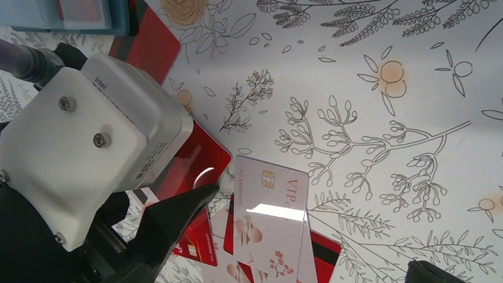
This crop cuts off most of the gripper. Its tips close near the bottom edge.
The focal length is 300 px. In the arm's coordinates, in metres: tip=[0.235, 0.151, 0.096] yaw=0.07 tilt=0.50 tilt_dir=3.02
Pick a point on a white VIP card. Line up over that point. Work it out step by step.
White VIP card: pixel (271, 185)
Where the gripper would land: (360, 181)
Offset right in the image: about -0.057 m
Offset up in the image: about -0.013 m
Image right, in the arm's axes = (cos(yaw), sin(yaw)) = (cos(0.07), sin(0.07)) = (0.998, 0.070)
Image up, in the arm's axes = (-sin(yaw), cos(yaw)) = (-0.070, 0.998)
Move = offset right * image right + offset up * image up = -0.057 * (0.998, 0.070) + (-0.013) * (-0.070, 0.998) = (-0.056, -0.017) m
Target = tip + move = (0.235, 0.151) + (-0.056, -0.017) = (0.179, 0.134) m
Distance to move = sqrt((-0.056)^2 + (-0.017)^2) = 0.059 m
Lined up already (within 0.02 m)? 0.059 >= 0.02, so no
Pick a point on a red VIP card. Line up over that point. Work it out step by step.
Red VIP card: pixel (149, 49)
Where the gripper would land: (360, 181)
Offset right in the image: about -0.154 m
Offset up in the image: about 0.075 m
Image right, in the arm's axes = (cos(yaw), sin(yaw)) = (cos(0.07), sin(0.07)) = (0.998, 0.070)
Image up, in the arm's axes = (-sin(yaw), cos(yaw)) = (-0.070, 0.998)
Move = offset right * image right + offset up * image up = -0.154 * (0.998, 0.070) + 0.075 * (-0.070, 0.998) = (-0.159, 0.064) m
Target = tip + move = (0.235, 0.151) + (-0.159, 0.064) = (0.076, 0.215) m
Distance to move = sqrt((-0.159)^2 + 0.064^2) = 0.171 m
Lined up already (within 0.02 m)? 0.171 >= 0.02, so no
